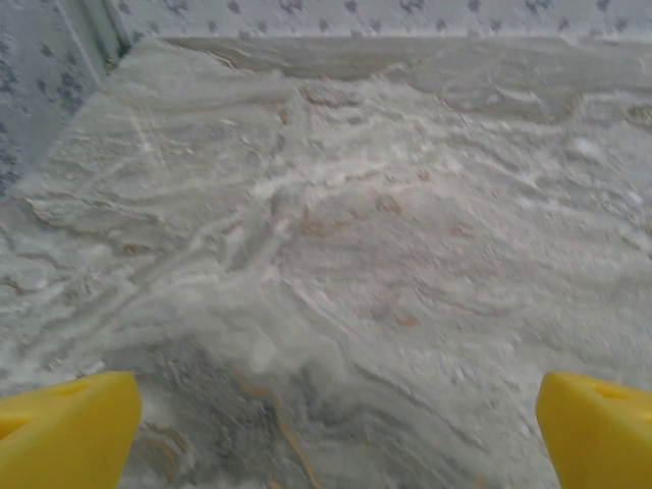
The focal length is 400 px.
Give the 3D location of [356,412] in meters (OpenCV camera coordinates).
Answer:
(0.010, 0.066, 0.157)

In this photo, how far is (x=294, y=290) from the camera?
0.637 feet

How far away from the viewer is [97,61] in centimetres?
41.5

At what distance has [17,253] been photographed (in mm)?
217

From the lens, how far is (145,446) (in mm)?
151

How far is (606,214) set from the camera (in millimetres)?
218

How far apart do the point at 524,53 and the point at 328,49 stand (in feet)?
0.56

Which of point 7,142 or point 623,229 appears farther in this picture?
point 7,142

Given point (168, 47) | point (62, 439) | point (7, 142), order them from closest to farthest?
point (62, 439) < point (7, 142) < point (168, 47)

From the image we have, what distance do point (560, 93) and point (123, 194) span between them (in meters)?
0.32

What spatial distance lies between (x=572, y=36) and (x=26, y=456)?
1.485ft

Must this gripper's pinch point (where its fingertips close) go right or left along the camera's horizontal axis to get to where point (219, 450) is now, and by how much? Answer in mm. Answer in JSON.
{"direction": "left", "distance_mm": 43}

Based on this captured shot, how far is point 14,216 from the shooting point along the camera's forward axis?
9.29 inches

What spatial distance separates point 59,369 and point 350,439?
0.13m

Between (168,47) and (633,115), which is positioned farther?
(168,47)

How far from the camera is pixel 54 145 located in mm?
280

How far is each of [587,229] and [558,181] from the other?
0.04 meters

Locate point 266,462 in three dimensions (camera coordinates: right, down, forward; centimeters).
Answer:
(-2.4, 8.0, 14.7)

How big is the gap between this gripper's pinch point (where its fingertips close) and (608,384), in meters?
0.06

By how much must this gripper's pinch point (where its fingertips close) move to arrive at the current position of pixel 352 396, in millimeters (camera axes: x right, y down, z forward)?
(8, 26, 68)

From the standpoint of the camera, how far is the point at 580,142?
0.853 feet

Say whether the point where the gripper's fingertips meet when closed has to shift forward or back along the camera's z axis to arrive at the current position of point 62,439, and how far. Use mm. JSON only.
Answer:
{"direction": "back", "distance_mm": 23}

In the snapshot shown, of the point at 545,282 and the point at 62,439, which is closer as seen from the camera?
the point at 62,439

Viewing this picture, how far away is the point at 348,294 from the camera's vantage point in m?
0.19

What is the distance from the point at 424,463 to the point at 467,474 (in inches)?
0.60

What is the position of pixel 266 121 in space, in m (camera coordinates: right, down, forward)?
(-0.047, -0.089, 0.288)

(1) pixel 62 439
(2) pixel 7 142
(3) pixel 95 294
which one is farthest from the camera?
(2) pixel 7 142
